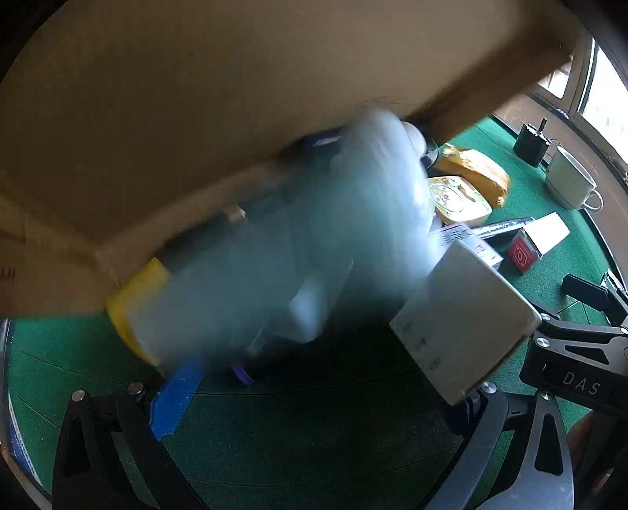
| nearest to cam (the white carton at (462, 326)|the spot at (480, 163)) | white carton at (462, 326) |
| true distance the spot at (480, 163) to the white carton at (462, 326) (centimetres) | 19.0 |
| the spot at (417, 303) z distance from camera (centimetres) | 8.5 |
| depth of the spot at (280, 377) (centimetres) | 10.6 |
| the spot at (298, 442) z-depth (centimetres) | 8.9 |
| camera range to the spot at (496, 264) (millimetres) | 114 |
